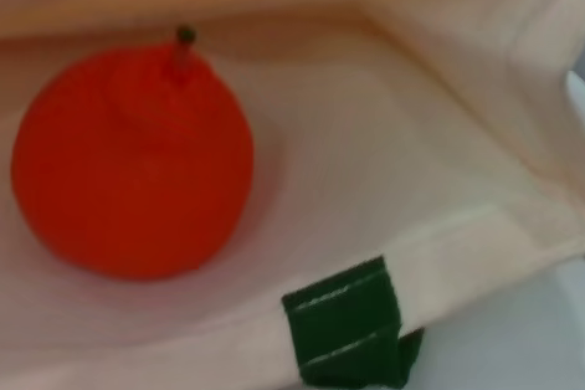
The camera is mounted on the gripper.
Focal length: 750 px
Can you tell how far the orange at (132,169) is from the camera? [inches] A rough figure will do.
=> About 10 in.
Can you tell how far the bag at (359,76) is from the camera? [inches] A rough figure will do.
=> About 14 in.
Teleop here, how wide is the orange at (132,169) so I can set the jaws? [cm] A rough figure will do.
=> About 8 cm.
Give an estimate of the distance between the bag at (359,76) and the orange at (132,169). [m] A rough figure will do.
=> About 0.13 m.
